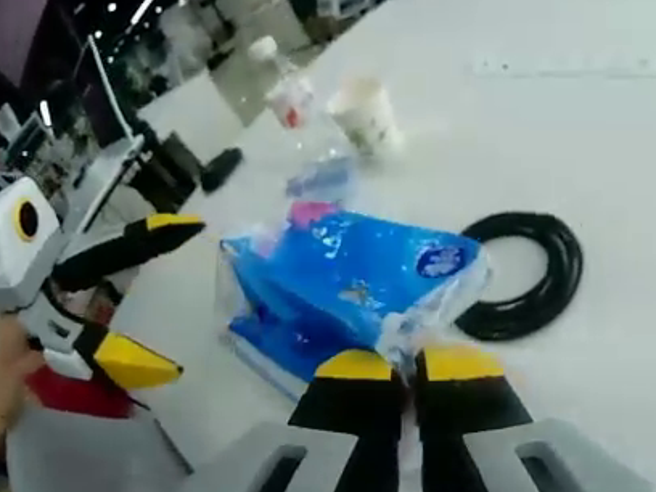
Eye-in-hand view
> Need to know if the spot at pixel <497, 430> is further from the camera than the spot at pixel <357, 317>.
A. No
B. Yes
A. No
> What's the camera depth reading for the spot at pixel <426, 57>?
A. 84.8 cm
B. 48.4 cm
B. 48.4 cm
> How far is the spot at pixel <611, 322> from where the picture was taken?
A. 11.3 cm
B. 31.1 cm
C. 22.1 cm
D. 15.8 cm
D. 15.8 cm
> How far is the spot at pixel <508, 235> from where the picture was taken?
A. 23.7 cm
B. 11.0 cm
A. 23.7 cm
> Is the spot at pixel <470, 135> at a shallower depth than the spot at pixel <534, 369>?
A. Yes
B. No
B. No
